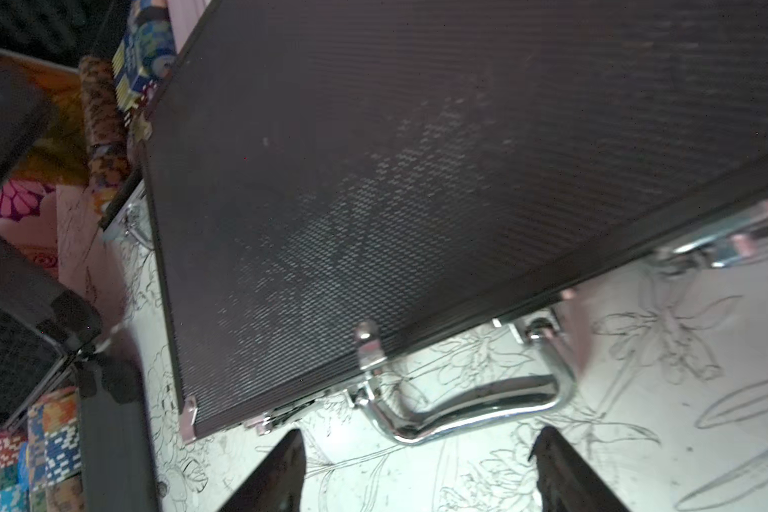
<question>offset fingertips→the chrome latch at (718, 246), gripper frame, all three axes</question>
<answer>right: 7.5cm, up: 5.2cm and forward: 1.6cm</answer>
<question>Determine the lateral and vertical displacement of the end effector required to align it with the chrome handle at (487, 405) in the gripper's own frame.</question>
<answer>right: 3.1cm and down: 4.3cm</answer>
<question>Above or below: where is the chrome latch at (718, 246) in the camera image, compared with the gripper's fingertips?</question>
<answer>above</answer>
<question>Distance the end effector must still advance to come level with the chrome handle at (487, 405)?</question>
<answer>5.2cm</answer>
